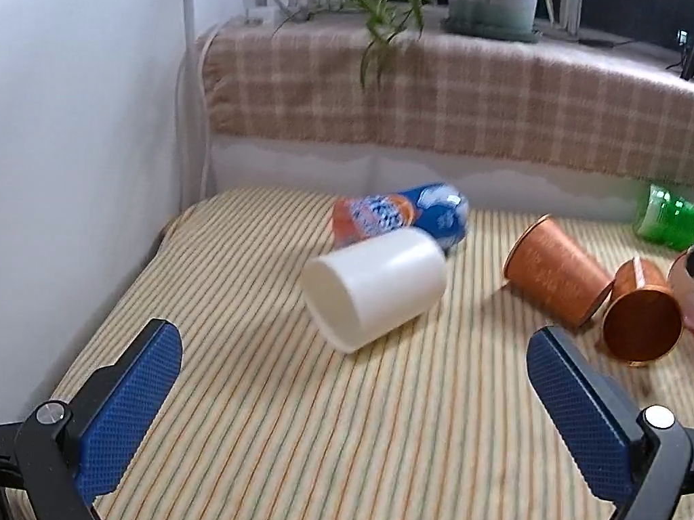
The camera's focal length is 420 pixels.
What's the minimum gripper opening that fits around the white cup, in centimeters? 6.8
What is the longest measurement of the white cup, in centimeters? 11.3
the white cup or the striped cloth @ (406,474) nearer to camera striped cloth
